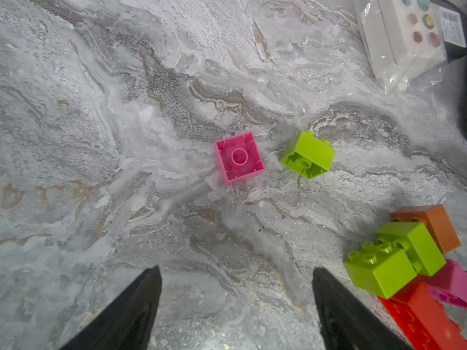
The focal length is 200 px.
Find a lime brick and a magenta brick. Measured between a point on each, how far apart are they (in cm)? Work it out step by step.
Lime brick: at (380, 269), depth ≈ 14.0 cm
Magenta brick: at (457, 287), depth ≈ 14.7 cm
Gap in the image plane ≈ 6.4 cm
Depth gap = 14.7 - 14.0 = 0.7 cm
Distance = √(gap in the image plane² + depth gap²) = √(6.4² + 0.7²) = 6.4 cm
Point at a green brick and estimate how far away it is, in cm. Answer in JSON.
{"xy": [409, 235], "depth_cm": 15.0}
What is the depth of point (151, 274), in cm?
8.7
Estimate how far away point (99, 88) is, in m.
0.172
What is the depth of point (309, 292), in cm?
15.9
